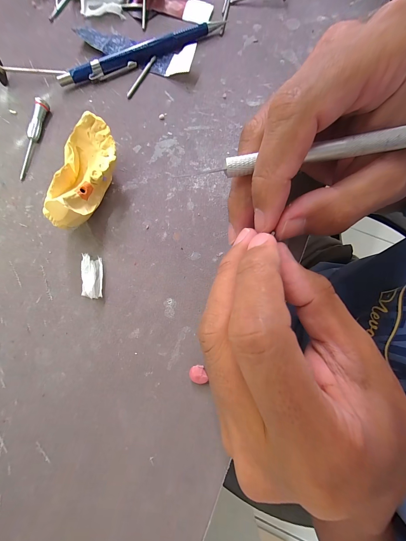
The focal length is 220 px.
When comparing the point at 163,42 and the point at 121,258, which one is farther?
the point at 163,42

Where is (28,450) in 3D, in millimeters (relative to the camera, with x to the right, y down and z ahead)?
(-98, 101, 115)

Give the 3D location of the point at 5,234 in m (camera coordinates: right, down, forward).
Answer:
(-0.132, -0.023, 0.144)

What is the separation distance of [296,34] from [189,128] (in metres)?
0.125

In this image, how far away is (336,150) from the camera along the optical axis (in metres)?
0.096

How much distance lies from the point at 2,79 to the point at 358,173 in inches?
9.71

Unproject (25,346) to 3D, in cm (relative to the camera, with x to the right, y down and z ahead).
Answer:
(-10.8, 4.7, 12.8)

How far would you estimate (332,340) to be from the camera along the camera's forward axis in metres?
0.091

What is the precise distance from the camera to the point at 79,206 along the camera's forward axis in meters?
0.128

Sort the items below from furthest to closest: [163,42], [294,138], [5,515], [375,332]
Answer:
[375,332] > [163,42] > [5,515] > [294,138]

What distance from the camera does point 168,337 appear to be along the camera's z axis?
0.131 metres

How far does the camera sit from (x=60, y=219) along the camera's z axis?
119mm

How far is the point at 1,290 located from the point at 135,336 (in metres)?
0.091

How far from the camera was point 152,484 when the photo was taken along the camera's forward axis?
0.111 m

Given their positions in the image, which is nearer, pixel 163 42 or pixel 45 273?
pixel 45 273

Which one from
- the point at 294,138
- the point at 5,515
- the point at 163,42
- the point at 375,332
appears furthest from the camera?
the point at 375,332

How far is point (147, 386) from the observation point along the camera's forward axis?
12.4 cm

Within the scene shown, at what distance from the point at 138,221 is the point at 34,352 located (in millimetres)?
103

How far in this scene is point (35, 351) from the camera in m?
0.127

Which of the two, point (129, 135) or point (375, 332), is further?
point (375, 332)

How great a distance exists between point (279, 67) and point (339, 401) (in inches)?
9.13

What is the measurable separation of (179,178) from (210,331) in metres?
0.119

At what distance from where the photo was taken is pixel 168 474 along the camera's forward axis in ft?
0.370
